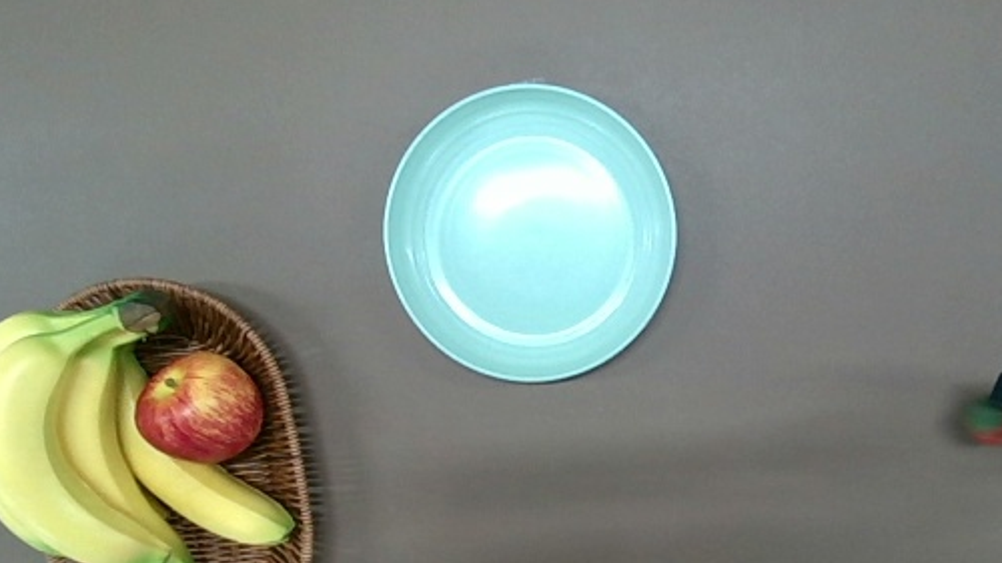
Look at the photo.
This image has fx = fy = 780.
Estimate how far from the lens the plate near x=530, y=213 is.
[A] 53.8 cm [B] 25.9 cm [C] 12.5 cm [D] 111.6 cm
[A]
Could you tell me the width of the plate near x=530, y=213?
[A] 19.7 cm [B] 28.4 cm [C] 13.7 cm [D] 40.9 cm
[A]
